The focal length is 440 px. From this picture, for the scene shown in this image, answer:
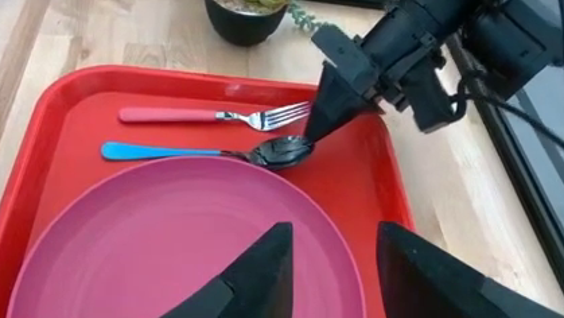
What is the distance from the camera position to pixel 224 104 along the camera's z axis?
0.475 metres

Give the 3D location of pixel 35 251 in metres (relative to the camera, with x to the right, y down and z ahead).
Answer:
(-0.174, 0.065, 0.308)

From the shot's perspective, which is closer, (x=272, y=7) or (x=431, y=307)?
(x=431, y=307)

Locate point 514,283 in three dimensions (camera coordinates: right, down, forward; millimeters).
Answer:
(224, 120, 410)

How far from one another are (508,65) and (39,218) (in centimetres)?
38.7

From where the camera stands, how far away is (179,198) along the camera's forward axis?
37.7cm

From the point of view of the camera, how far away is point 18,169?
0.354 m

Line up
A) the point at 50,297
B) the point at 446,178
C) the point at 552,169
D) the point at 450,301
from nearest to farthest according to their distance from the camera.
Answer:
the point at 450,301 < the point at 50,297 < the point at 446,178 < the point at 552,169

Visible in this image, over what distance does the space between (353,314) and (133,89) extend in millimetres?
310

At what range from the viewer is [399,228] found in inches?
3.93

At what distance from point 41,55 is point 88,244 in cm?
24.2

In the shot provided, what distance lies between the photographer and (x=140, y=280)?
0.336 meters

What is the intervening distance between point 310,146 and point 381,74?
10.1 cm

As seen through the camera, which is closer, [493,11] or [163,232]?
[493,11]

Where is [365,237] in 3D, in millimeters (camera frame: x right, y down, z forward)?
(78, 74, 406)

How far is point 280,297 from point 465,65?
0.585 meters

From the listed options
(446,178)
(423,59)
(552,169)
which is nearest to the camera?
(423,59)

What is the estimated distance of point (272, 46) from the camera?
551 mm

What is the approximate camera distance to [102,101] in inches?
17.47

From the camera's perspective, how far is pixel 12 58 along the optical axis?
0.456m

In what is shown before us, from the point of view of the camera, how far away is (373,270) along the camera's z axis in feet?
1.270

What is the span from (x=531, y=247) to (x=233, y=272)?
17.96 inches

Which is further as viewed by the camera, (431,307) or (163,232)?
(163,232)
